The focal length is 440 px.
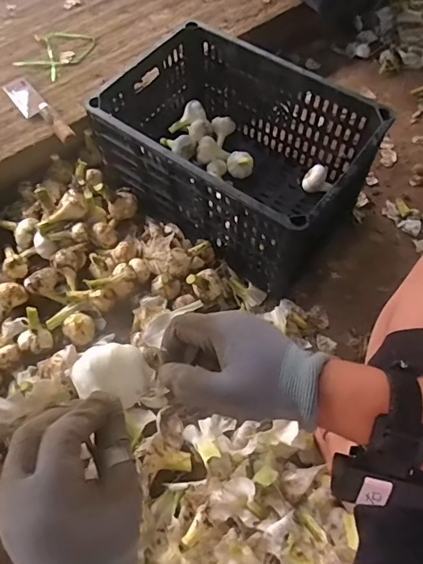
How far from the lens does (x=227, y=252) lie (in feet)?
2.675

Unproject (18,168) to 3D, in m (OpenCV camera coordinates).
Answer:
(-0.380, -0.223, 0.856)

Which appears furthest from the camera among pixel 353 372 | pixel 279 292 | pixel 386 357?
pixel 279 292

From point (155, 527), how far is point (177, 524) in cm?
3.3

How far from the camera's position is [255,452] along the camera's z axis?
70.0 cm

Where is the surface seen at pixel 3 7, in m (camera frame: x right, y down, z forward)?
(-0.516, -0.682, 1.083)

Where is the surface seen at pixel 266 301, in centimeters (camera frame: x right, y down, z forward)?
(10.4, 3.7, 81.9)

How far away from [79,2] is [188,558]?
1209mm

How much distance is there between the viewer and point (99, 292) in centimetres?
78.4

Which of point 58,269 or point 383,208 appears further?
point 383,208

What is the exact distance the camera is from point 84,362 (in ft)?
1.032

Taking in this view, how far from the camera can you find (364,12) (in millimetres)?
1145

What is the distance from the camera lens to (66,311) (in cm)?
80.7

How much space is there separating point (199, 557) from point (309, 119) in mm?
752

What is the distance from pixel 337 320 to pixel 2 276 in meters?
0.642

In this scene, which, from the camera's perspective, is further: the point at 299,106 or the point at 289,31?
the point at 289,31

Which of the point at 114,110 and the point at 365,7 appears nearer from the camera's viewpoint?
the point at 114,110

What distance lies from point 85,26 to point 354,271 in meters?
0.836

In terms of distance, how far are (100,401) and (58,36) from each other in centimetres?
99.6

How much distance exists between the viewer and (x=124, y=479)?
0.278 m

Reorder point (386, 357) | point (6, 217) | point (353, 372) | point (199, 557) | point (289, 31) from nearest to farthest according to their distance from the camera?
point (353, 372) < point (386, 357) < point (199, 557) < point (6, 217) < point (289, 31)

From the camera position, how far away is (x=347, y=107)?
0.753m

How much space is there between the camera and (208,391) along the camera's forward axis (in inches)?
11.85
